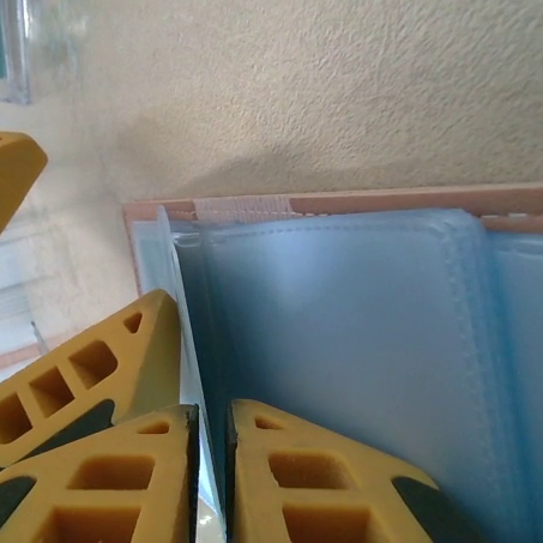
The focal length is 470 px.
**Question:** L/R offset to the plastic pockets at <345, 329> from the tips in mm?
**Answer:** 21 mm right

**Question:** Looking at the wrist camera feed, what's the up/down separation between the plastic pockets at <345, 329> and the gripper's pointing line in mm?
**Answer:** 28 mm up

